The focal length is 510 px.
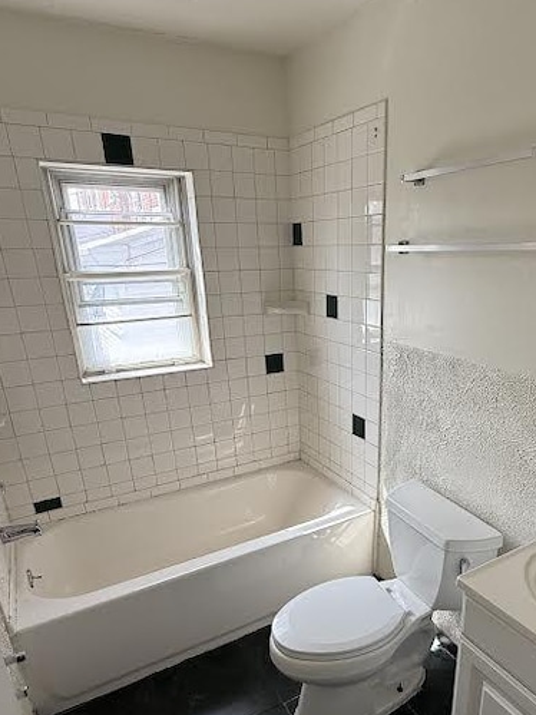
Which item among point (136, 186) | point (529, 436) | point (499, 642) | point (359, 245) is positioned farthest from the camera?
point (136, 186)

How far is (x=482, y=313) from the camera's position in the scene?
60.7 inches

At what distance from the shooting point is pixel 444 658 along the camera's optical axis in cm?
177

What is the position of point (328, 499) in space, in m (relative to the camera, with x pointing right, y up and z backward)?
(0.31, -0.72, -2.45)

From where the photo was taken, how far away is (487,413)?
154 centimetres

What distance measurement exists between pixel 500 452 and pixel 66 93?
207 cm

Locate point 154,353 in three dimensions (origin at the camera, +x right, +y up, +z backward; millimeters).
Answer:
(-531, -3, -2579)

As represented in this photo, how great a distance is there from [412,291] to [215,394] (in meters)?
1.18

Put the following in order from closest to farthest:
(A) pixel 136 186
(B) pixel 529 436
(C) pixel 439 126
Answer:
(B) pixel 529 436 → (C) pixel 439 126 → (A) pixel 136 186

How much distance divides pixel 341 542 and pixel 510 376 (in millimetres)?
1130

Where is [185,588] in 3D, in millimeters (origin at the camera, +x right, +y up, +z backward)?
(-308, -883, -1863)

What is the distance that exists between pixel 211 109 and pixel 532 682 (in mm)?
2413

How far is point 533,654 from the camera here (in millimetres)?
930

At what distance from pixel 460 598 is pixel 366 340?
1092 mm

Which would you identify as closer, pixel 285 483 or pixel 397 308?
pixel 397 308

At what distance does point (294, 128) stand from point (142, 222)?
0.81m

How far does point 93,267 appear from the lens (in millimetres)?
2428

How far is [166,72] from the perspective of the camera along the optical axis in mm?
2334

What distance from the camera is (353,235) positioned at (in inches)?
84.4

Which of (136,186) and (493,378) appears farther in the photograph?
(136,186)

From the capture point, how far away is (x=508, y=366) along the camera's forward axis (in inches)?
57.4

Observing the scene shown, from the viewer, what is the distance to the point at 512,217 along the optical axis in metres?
1.42

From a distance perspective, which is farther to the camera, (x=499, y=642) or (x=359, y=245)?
(x=359, y=245)
